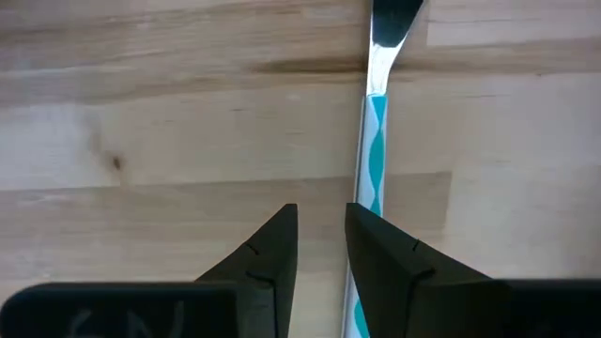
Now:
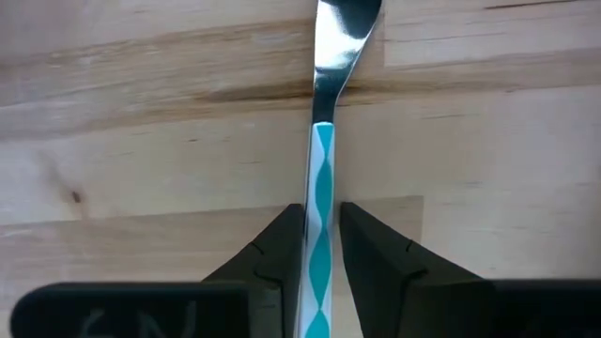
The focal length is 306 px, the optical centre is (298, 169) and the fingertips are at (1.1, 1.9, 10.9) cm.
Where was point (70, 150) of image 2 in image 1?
[116, 116]
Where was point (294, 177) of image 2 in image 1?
[341, 149]
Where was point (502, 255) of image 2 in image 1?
[519, 232]
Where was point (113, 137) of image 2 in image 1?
[160, 104]
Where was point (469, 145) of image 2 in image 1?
[497, 126]
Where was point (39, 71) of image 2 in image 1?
[94, 36]
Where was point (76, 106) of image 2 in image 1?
[126, 72]
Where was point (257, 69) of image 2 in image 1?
[306, 42]
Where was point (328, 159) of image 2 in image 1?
[381, 129]
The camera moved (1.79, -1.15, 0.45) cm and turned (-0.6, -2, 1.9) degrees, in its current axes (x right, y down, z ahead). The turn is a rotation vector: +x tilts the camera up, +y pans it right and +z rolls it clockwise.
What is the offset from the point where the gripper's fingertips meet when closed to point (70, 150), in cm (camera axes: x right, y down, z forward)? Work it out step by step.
Same point in image 1: (116, 116)
Lens distortion: small
With the camera's turn undone = (116, 116) rotated by (0.6, 2, -1.9) degrees = (128, 120)
Parallax in x = 128 - 70 = 58 px
Pixels from centre = 128 - 298 = -170 px
Depth = (focal length * move right - pixels from centre * move ahead) / parallax = (306 * 1.79 - (-170) * 0.45) / 58 = (547.74 - (-76.5)) / 58 = 624.24 / 58 = 10.8 cm
Right of the camera = (x - centre x) * depth / focal length = (70 - 298) * 10.8 / 306 = -8.0 cm
Down from the camera = (y - centre y) * depth / focal length = (150 - 169) * 10.8 / 306 = -0.7 cm
From the fingertips = (right, down, depth) - fingertips = (-8.0, -0.7, 10.8) - (1.1, 1.9, 10.9) = (-9.1, -2.6, -0.1) cm
Would closing now pinch that exact spot? no
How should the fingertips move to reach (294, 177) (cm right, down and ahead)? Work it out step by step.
Same point in image 1: (341, 149)
Lens distortion: small
With the camera's turn undone = (341, 149) rotated by (0.6, 2, -1.9) degrees = (351, 144)
Parallax in x = 351 - 294 = 57 px
Pixels from centre = 351 - 298 = 53 px
Depth = (focal length * move right - pixels from centre * move ahead) / parallax = (306 * 1.79 - 53 * 0.45) / 57 = (547.74 - 23.85) / 57 = 523.89 / 57 = 9.2 cm
Right of the camera = (x - centre x) * depth / focal length = (294 - 298) * 9.2 / 306 = -0.1 cm
Down from the camera = (y - centre y) * depth / focal length = (177 - 169) * 9.2 / 306 = 0.2 cm
From the fingertips = (right, down, depth) - fingertips = (-0.1, 0.2, 9.2) - (1.1, 1.9, 10.9) = (-1.2, -1.7, -1.7) cm
Would closing now pinch that exact spot? no
